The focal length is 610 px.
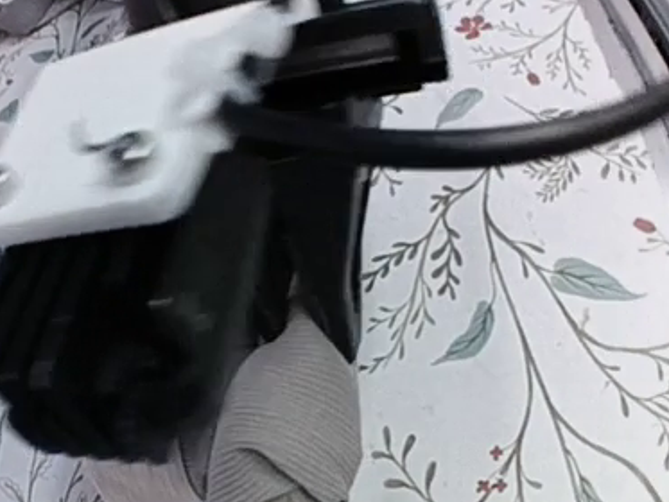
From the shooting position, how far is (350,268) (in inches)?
6.22

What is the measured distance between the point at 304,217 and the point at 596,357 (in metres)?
0.111

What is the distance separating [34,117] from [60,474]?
173 mm

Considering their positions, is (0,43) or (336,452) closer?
(336,452)

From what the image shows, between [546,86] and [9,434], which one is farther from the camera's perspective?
[546,86]

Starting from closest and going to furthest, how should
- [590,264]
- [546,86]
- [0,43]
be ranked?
[590,264], [546,86], [0,43]

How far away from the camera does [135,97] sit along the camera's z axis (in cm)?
8.0

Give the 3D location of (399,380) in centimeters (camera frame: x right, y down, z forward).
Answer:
(2.2, 4.3, 19.9)

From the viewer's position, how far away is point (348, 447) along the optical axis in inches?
6.55

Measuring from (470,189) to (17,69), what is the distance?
34.9 cm

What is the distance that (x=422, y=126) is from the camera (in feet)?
0.848

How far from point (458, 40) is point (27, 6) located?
340 millimetres

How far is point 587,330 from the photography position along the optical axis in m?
0.191

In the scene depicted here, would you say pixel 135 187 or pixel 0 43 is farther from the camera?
pixel 0 43

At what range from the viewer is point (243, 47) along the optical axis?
0.269 feet

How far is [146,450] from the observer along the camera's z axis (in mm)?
72

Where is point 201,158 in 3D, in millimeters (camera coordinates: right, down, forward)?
(-17, -12, 75)

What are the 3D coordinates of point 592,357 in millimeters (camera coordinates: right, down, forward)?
(85, 34, 186)

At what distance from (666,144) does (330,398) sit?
172mm

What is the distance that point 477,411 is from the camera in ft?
0.613

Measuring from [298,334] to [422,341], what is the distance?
0.054 meters

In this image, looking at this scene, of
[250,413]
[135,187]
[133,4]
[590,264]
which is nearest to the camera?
[135,187]

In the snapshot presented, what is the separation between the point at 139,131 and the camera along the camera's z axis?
0.075 m
